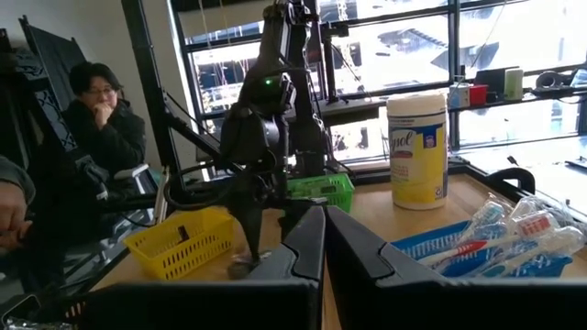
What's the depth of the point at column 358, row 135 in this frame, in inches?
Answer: Its depth is about 133.1 inches.
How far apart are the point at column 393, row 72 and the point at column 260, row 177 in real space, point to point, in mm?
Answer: Close to 3402 millimetres.
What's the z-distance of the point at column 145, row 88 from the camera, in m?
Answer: 0.688 metres or so.
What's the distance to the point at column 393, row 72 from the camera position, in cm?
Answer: Maybe 342.4 centimetres.
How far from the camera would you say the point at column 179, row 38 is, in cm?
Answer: Around 323.8 centimetres.
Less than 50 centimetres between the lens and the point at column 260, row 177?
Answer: Yes
